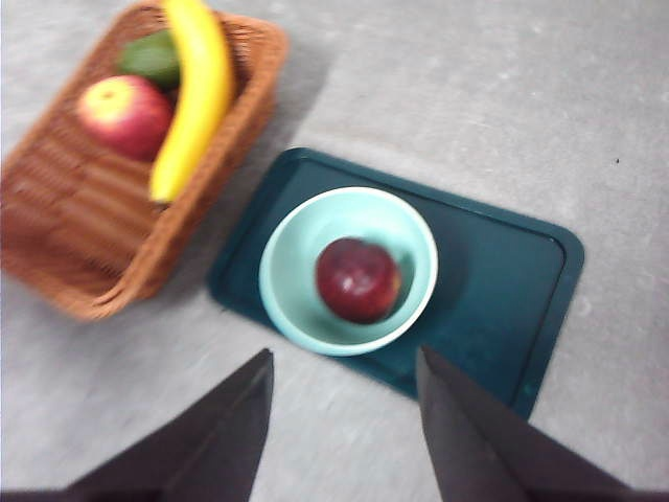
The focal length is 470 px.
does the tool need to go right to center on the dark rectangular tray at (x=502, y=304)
yes
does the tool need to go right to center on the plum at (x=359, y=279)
yes
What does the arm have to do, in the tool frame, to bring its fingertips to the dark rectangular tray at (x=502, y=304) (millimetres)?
right: 115 / down: 90 / forward: 201
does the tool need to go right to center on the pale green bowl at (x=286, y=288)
no
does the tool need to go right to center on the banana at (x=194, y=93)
no
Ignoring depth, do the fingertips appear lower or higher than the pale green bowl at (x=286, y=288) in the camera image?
lower
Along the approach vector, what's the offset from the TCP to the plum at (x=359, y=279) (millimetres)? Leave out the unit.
181
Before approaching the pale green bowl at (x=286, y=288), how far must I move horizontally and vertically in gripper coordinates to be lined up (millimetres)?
left: 41 / down: 78
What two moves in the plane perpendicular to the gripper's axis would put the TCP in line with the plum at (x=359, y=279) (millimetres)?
right: 10 / down: 60
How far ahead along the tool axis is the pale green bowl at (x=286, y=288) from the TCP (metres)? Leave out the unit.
0.205
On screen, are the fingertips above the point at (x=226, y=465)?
yes
